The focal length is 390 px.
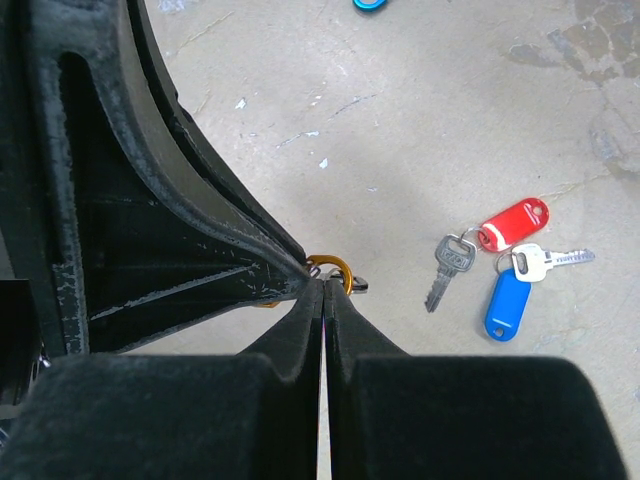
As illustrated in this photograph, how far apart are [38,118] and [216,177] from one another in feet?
0.188

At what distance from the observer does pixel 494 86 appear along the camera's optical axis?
25.8 centimetres

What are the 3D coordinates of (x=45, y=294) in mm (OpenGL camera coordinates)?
(-62, -11, -85)

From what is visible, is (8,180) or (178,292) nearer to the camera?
(8,180)

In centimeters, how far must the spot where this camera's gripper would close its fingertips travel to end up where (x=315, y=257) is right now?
1.7

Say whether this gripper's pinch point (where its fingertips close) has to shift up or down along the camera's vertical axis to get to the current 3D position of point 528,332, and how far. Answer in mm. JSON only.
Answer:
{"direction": "down", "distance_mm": 42}

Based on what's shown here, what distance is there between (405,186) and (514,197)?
0.072 metres

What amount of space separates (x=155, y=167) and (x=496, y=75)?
25.5 cm

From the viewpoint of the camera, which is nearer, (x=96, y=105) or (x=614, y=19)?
(x=96, y=105)

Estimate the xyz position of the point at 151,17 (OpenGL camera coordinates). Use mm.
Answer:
(-124, 161, -275)

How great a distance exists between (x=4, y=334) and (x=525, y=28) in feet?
1.024

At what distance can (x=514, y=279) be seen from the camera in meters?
0.254

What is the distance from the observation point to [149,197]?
0.082 meters

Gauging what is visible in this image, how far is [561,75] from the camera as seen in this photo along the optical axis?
25.5 cm

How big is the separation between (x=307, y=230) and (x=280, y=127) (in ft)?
0.240

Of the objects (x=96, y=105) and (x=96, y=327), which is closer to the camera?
(x=96, y=105)

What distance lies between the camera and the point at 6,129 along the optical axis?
0.051 m

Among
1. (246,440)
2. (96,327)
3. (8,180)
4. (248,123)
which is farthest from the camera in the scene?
(248,123)

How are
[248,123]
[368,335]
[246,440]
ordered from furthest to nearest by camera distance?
[248,123] > [368,335] > [246,440]

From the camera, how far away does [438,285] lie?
0.261 m

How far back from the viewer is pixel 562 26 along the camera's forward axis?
0.255 m

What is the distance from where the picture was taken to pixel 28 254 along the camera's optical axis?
0.069 m

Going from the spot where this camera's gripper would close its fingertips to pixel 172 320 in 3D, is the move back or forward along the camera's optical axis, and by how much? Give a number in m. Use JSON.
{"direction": "back", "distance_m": 0.022}

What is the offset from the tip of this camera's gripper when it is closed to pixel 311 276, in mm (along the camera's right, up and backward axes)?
(-5, 4, -4)

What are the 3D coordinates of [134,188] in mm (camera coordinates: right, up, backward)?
(-39, 12, -80)

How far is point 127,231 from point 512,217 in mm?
232

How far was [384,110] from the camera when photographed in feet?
0.865
